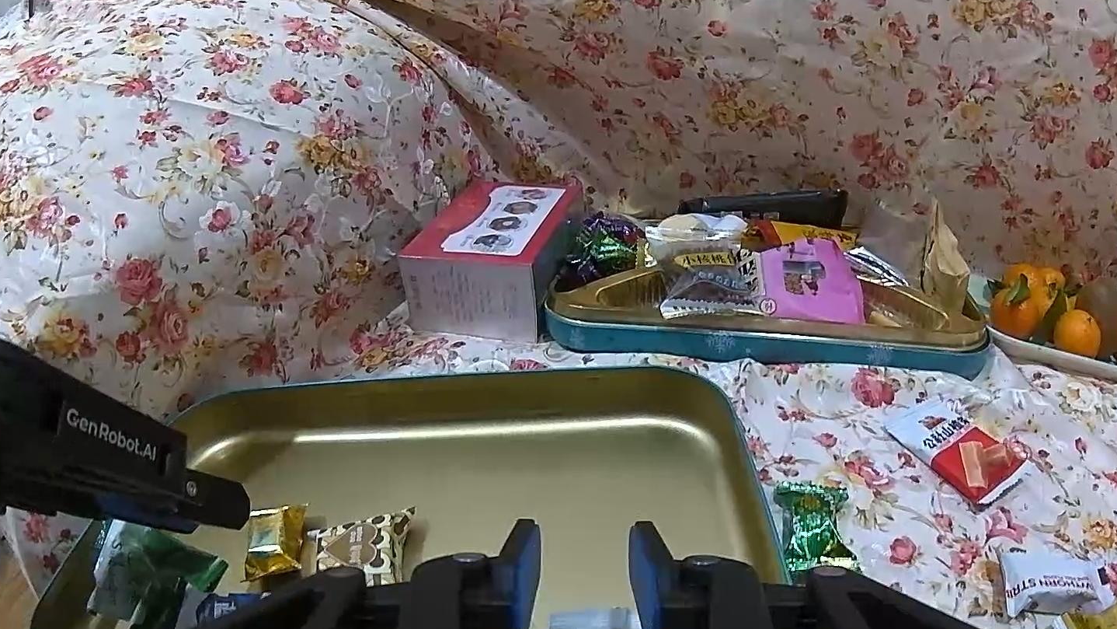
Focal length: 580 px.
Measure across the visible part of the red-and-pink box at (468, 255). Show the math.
Actual span ≈ 10.9 cm
Edge pixels: (404, 248), (559, 265)
Apparent span = √((559 - 404)² + (265 - 248)²) = 156 px
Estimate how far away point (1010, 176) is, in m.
0.362
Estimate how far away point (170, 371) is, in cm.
26.6
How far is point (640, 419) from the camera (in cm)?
29.9
